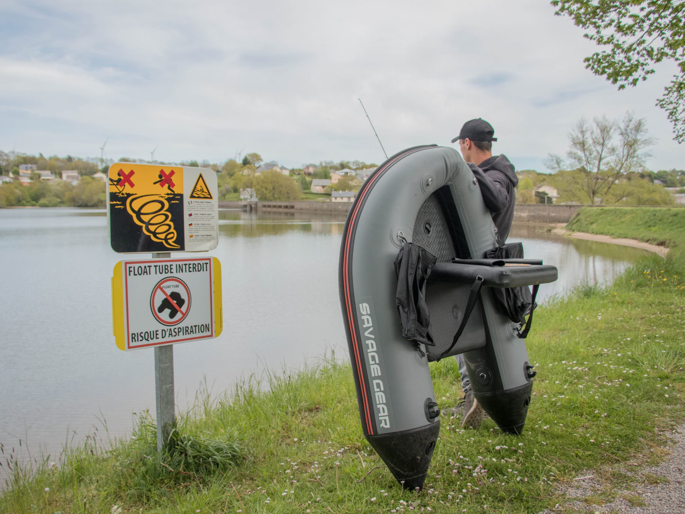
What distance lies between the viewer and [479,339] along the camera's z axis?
10.4 ft

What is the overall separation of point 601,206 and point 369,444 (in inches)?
1646

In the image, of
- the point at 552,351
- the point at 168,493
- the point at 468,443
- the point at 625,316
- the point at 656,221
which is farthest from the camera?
the point at 656,221

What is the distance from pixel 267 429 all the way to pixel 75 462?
4.30 ft

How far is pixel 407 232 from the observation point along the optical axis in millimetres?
2724

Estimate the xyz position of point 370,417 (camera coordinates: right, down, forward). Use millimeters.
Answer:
(145, 835, 2579)

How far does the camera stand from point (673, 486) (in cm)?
257

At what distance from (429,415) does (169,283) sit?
163cm

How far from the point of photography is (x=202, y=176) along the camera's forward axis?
301 cm

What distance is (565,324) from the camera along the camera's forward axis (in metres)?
6.80

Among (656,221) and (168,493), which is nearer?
(168,493)

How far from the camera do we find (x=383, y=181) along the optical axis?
273 centimetres

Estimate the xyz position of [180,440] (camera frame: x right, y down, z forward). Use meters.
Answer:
(-0.96, 1.09, 2.92)

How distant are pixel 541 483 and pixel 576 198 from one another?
53.9 meters

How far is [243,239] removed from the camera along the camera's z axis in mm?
27529

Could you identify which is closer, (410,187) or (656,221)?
(410,187)

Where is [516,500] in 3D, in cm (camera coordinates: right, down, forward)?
(86, 120, 247)

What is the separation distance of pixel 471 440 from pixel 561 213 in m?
48.3

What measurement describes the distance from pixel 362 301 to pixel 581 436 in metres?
1.76

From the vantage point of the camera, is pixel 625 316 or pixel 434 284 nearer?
pixel 434 284

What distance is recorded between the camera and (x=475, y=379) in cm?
330

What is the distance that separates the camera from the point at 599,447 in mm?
3014

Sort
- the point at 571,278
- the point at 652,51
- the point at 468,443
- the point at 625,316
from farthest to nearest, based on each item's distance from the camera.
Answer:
the point at 571,278 > the point at 652,51 > the point at 625,316 > the point at 468,443
